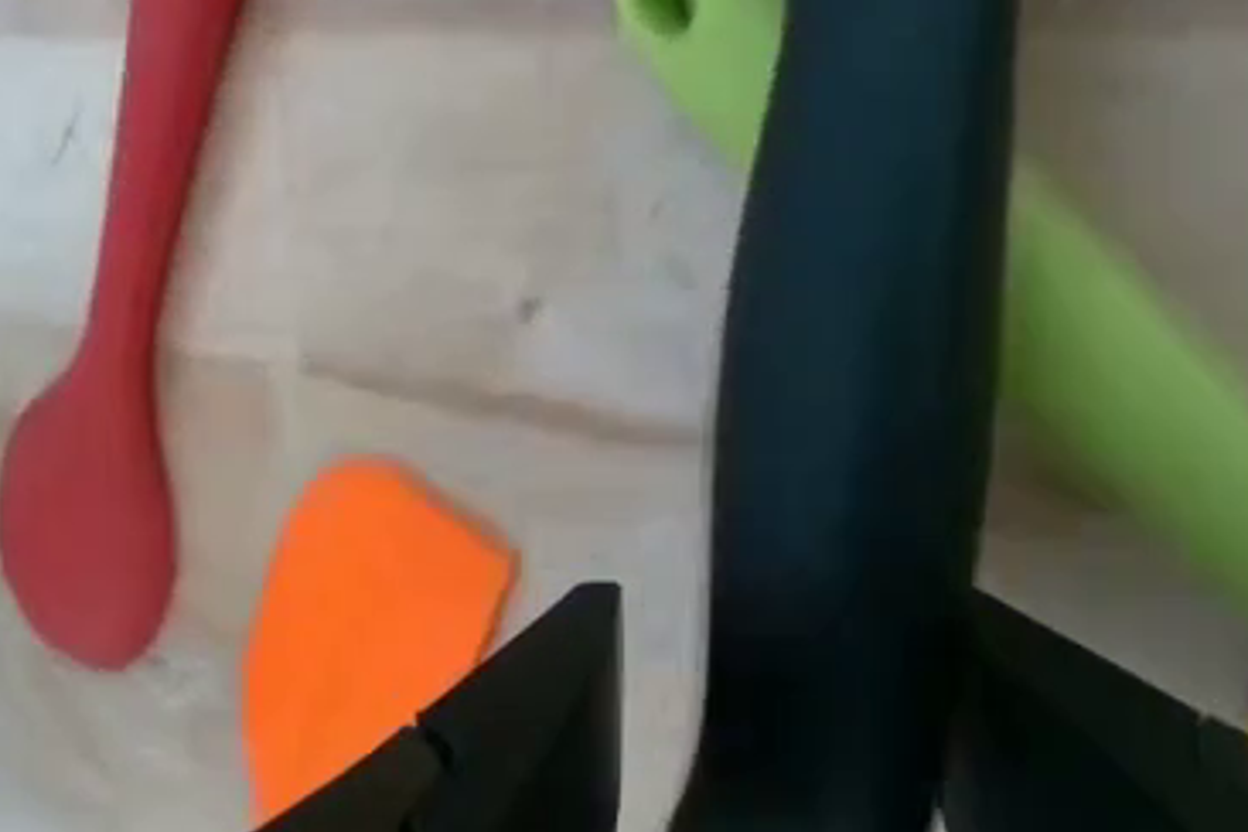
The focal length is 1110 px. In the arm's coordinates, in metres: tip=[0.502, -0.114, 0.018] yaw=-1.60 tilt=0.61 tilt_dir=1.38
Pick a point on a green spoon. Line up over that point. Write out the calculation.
Green spoon: at (1126, 390)
Going straight down, the gripper lands at: (755, 619)
Error right in the image ≈ 0.032 m
Error up in the image ≈ 0.027 m
Image right, in the arm's axes = (cos(yaw), sin(yaw)) = (cos(-1.60), sin(-1.60)) = (-0.029, -1.000)
Image up, in the arm's axes = (-sin(yaw), cos(yaw)) = (1.000, -0.029)
Move = error right × image right + error up × image up = 0.032 × (-0.029, -1.000) + 0.027 × (1.000, -0.029) = (0.026, -0.033) m
New position = tip + move = (0.502, -0.114) + (0.026, -0.033) = (0.528, -0.147) m
Length of the move = √(0.026² + (-0.033)²) = 0.042 m
Lined up already (within 0.02 m)? 0.042 ≥ 0.02, so no
